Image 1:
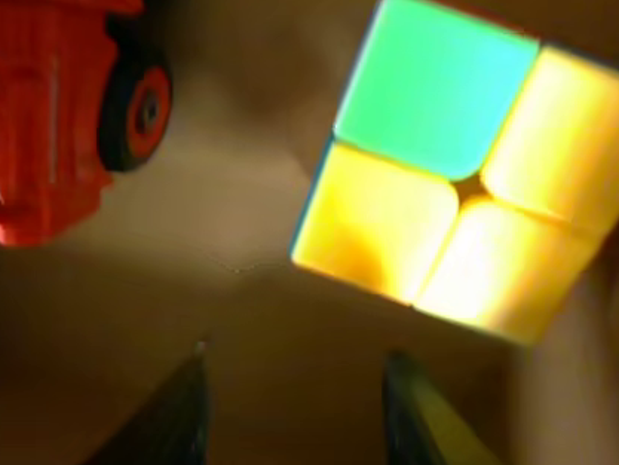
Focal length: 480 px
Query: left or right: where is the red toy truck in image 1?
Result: Left
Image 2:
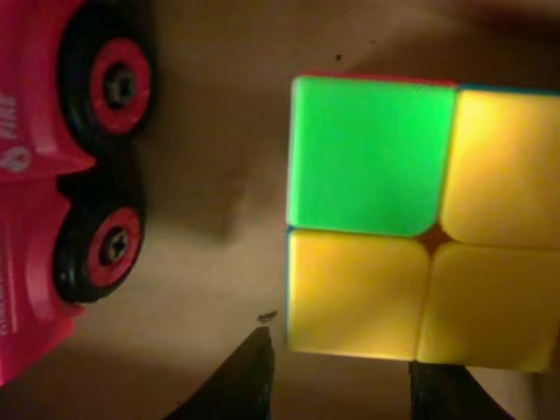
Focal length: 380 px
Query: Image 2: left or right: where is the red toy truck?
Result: Left
